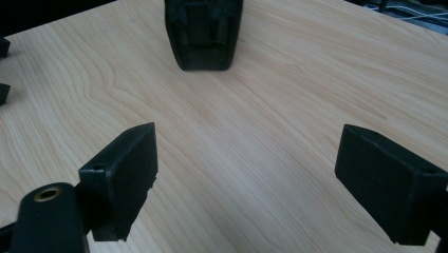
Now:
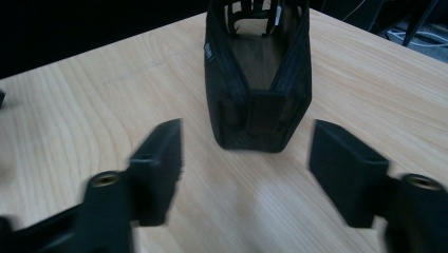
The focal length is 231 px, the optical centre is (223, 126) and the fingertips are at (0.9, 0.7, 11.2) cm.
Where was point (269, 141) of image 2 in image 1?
[216, 60]
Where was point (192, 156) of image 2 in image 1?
[160, 76]
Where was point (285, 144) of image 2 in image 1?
[229, 64]
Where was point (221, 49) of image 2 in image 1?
out of view
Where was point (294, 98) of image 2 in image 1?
[224, 17]
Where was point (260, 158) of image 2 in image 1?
[211, 75]
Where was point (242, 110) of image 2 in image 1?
[188, 28]
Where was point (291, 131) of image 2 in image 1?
[231, 50]
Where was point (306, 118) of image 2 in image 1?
[250, 49]
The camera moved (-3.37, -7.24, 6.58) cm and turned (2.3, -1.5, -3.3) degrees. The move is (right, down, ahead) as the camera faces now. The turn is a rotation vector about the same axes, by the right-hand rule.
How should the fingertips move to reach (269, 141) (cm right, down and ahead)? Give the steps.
In image 1: (216, 60)
Lens distortion: small
Corrected for the turn = (216, 60) rotated by (-2.3, 1.5, 3.3) degrees = (226, 70)
Parallax in y = 70 - 141 = -71 px
Pixels from centre = 70 - 126 = -56 px
Depth = (focal length · move down - pixels from centre · move ahead) / parallax = (231 · (-7.24) - (-56) · 6.58) / (-71) = (-1672.44 - (-368.48)) / (-71) = -1303.96 / (-71) = 18.4 cm
Right of the camera = (x - centre x) · depth / focal length = (269 - 223) · 18.4 / 231 = 3.7 cm
Down from the camera = (y - centre y) · depth / focal length = (141 - 126) · 18.4 / 231 = 1.2 cm
From the fingertips = (right, down, depth) - fingertips = (3.7, 1.2, 18.4) - (0.9, 0.7, 11.2) = (2.8, 0.5, 7.2) cm
Between the fingers? no
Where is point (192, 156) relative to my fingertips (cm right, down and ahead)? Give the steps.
In image 1: (160, 76)
Lens distortion: small
Corrected for the turn = (160, 76) rotated by (-2.3, 1.5, 3.3) degrees = (170, 83)
Parallax in y = 83 - 156 = -73 px
Pixels from centre = 83 - 126 = -43 px
Depth = (focal length · move down - pixels from centre · move ahead) / parallax = (231 · (-7.24) - (-43) · 6.58) / (-73) = (-1672.44 - (-282.94)) / (-73) = -1389.5 / (-73) = 19.0 cm
Right of the camera = (x - centre x) · depth / focal length = (192 - 223) · 19.0 / 231 = -2.5 cm
Down from the camera = (y - centre y) · depth / focal length = (156 - 126) · 19.0 / 231 = 2.5 cm
From the fingertips = (right, down, depth) - fingertips = (-2.5, 2.5, 19.0) - (0.9, 0.7, 11.2) = (-3.4, 1.8, 7.8) cm
Between the fingers? no
